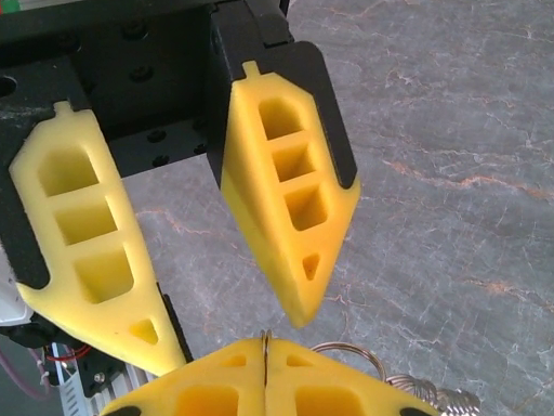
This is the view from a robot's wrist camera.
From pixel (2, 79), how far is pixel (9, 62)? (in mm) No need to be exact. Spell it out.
Seven millimetres.
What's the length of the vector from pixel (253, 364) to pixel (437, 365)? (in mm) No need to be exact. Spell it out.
Three hundred fifty-seven millimetres.
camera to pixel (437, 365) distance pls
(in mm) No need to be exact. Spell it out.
Three hundred eighty-three millimetres.
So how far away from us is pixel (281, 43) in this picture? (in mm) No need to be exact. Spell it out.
One hundred ten millimetres.
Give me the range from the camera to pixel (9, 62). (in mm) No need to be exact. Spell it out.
Ninety-seven millimetres.
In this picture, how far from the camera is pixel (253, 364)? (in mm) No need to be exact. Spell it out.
Seventy-eight millimetres.
